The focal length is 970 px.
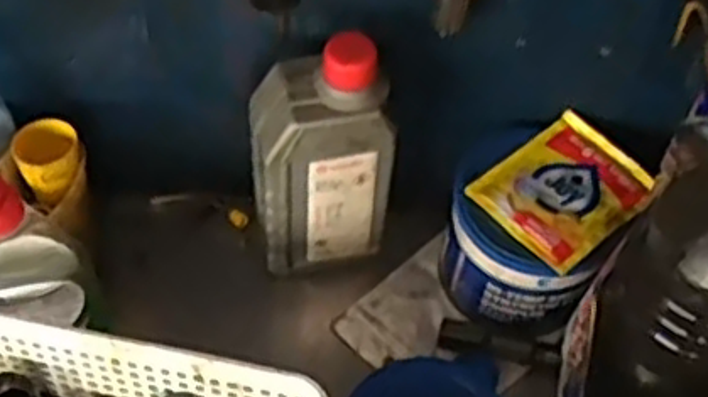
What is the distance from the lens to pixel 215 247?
70.1cm

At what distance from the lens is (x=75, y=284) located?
580 millimetres

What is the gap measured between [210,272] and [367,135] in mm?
205

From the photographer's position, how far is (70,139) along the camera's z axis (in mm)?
607

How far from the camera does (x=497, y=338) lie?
619 millimetres

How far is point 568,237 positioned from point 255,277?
9.51 inches

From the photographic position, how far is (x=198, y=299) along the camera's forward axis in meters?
0.693

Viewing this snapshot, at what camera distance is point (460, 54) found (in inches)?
23.74

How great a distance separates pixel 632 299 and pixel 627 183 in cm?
15.6

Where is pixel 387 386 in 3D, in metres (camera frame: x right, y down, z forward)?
(0.021, 0.117, 0.602)

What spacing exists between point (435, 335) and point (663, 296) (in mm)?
223

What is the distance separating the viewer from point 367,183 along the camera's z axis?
0.594 metres

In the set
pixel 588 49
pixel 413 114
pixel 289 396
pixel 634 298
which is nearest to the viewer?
pixel 634 298

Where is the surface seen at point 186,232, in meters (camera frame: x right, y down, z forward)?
(-0.121, 0.024, 0.696)

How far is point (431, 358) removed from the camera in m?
0.612

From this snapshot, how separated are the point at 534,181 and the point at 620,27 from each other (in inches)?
4.02

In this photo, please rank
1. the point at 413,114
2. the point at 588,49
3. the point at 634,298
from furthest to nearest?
the point at 413,114 → the point at 588,49 → the point at 634,298

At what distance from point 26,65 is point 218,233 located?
178mm

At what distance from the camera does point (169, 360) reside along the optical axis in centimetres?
53.7

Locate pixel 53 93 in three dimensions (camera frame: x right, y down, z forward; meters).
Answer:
(-0.196, -0.068, 0.628)

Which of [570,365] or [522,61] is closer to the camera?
[570,365]

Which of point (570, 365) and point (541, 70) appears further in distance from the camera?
point (541, 70)

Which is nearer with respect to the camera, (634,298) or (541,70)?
(634,298)
